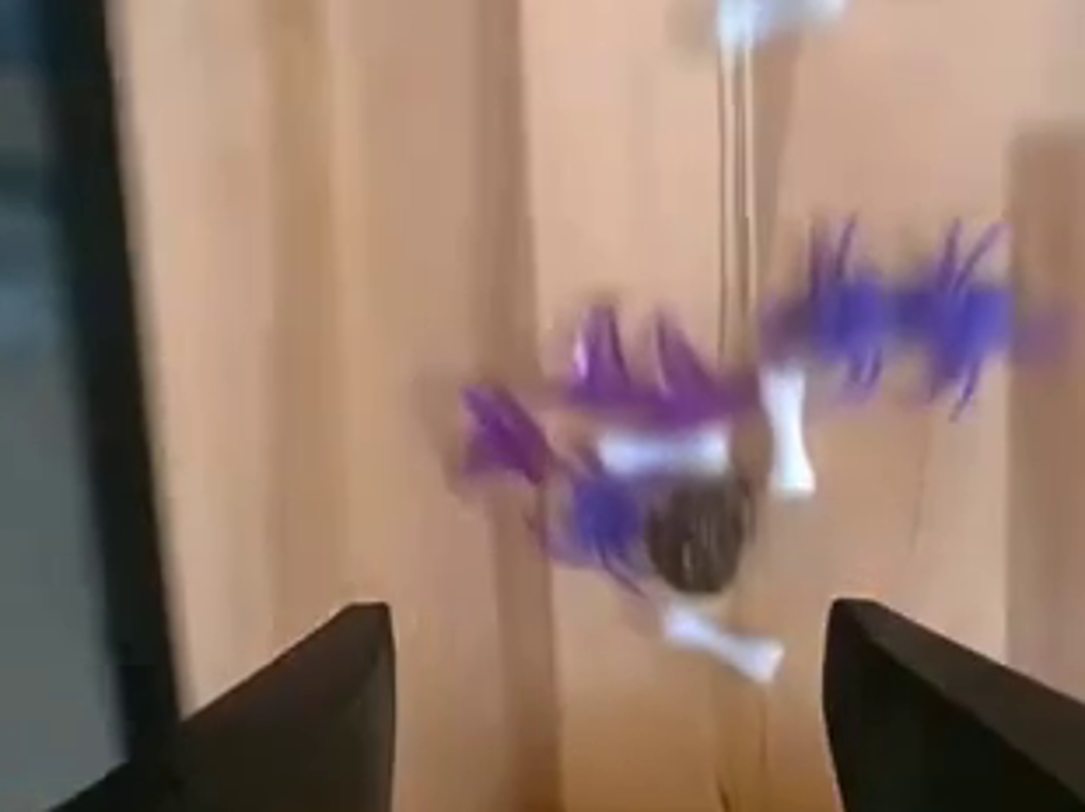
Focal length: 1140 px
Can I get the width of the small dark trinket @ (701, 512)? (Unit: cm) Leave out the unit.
2.0

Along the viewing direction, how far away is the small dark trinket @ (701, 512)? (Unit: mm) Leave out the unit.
222

